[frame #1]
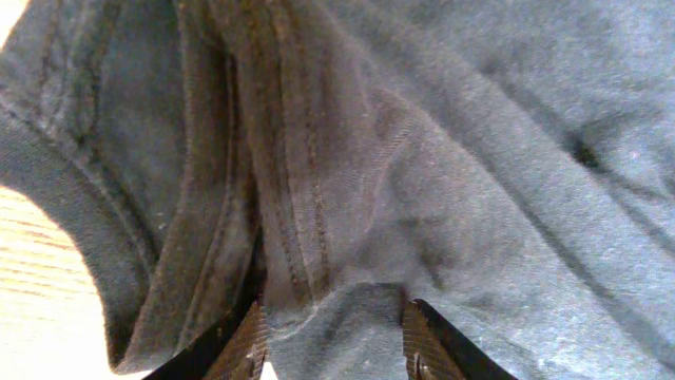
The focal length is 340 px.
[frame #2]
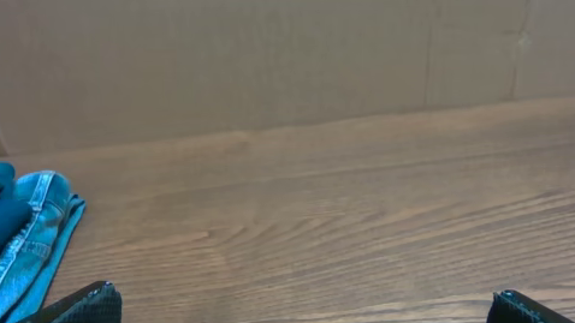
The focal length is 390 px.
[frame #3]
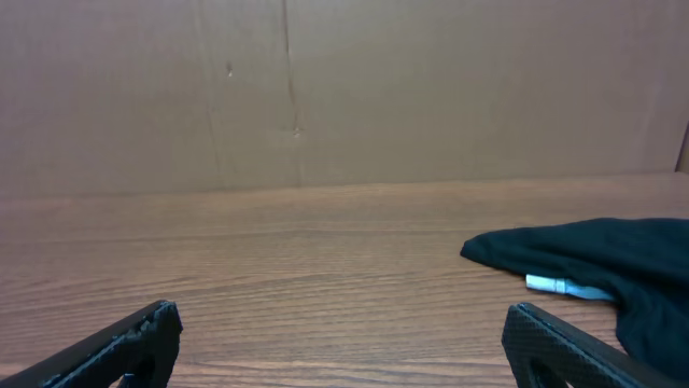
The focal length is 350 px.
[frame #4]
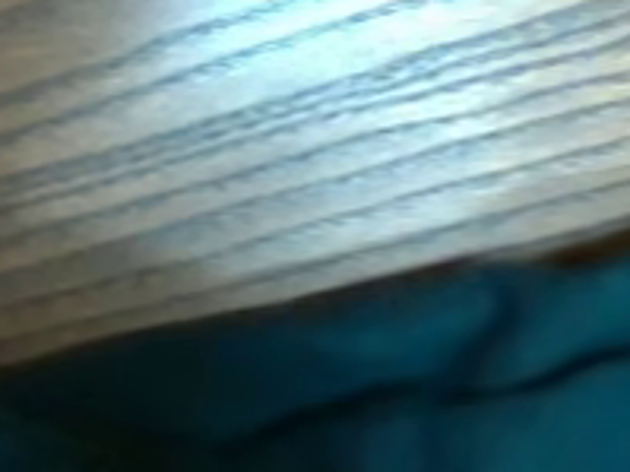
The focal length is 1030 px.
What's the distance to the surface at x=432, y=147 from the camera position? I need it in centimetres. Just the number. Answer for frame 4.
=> 18.6
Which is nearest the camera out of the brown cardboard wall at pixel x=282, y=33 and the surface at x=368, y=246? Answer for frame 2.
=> surface at x=368, y=246
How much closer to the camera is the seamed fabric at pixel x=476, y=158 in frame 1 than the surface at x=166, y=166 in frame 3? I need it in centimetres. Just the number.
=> 55.0
